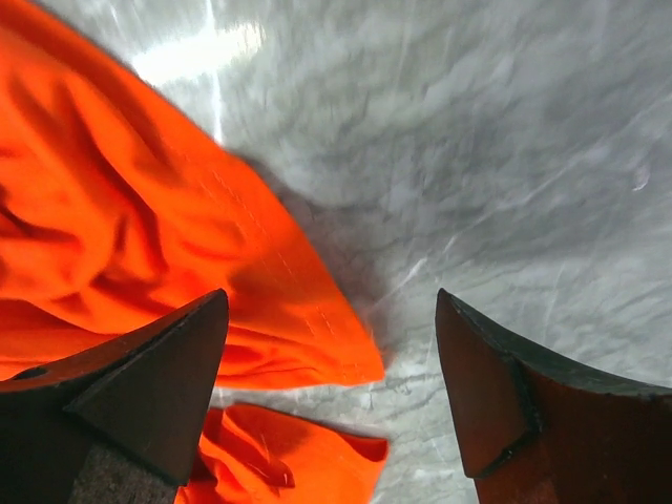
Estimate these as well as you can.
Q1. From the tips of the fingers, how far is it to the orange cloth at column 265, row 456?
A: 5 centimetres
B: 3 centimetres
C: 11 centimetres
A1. C

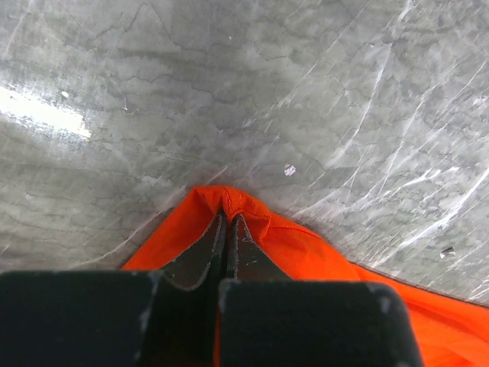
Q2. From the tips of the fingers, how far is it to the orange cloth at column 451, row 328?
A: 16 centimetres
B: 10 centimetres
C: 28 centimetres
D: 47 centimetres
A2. C

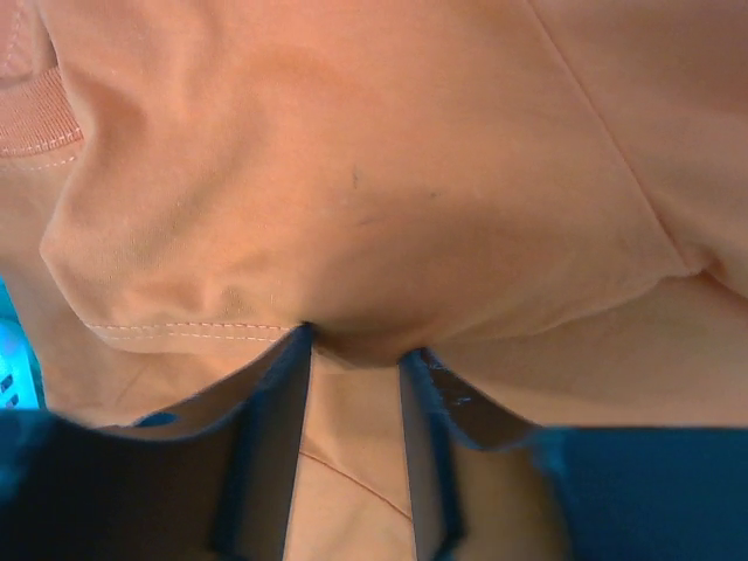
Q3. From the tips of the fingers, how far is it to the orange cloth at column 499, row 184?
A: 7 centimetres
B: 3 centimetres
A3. A

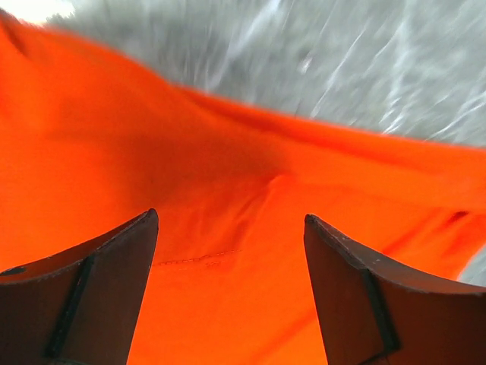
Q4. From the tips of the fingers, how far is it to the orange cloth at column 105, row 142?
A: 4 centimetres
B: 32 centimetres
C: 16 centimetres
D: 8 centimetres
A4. D

